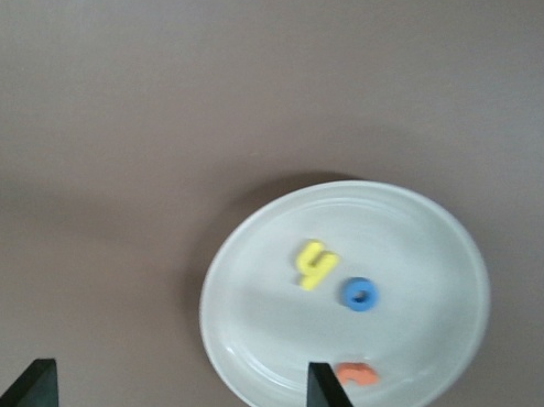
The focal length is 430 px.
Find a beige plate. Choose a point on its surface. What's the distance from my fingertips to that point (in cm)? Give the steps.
Where the fingertips would meet: pixel (186, 371), depth ~ 16.4 cm
Beige plate: pixel (432, 237), depth ~ 29.3 cm
Forward = object depth - fingertip depth = 29.3 - 16.4 = 12.9 cm
Right of the fingertips ~ 16.1 cm
Down from the fingertips ~ -4.5 cm
Total distance = sqrt(forward**2 + right**2 + down**2) = sqrt(12.9**2 + 16.1**2 + (-4.5)**2) = 21.1 cm
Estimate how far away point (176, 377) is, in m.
0.353
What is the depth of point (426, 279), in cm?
30.8
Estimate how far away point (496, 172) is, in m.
0.291
